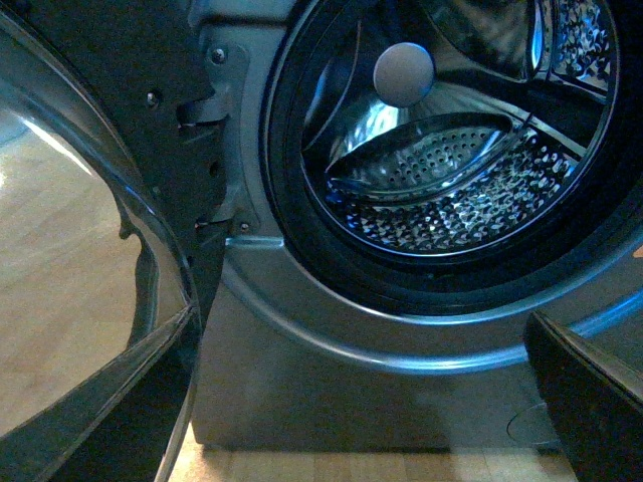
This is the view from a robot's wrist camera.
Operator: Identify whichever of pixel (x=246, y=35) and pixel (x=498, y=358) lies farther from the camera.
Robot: pixel (x=498, y=358)
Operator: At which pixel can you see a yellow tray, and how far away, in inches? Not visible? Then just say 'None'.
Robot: None
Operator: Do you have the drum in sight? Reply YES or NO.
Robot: YES
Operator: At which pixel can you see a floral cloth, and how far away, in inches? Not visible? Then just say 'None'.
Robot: None
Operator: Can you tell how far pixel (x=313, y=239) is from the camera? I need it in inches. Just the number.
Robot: 15.5
